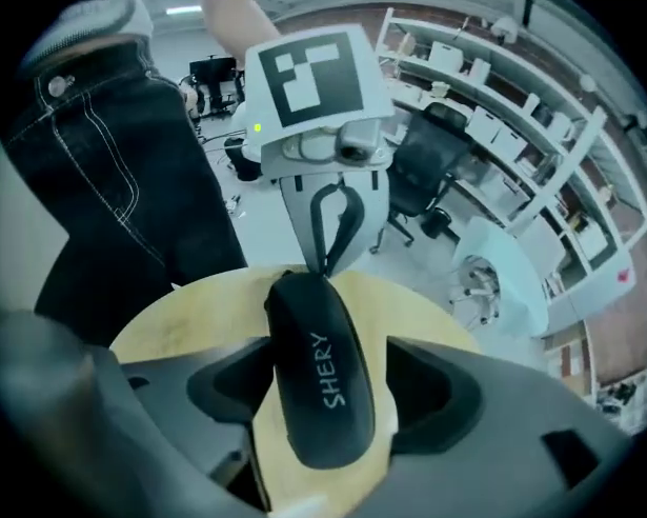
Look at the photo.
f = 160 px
closest to cam between the spot at pixel (470, 274) and the spot at pixel (307, 143)?
Answer:
The spot at pixel (307, 143) sits closer.
closest to cam between the spot at pixel (218, 156) and the spot at pixel (459, 313)?
Answer:
The spot at pixel (459, 313) sits closer.
closest to cam between the spot at pixel (225, 315) and the spot at pixel (422, 244)?
Answer:
The spot at pixel (225, 315) sits closer.
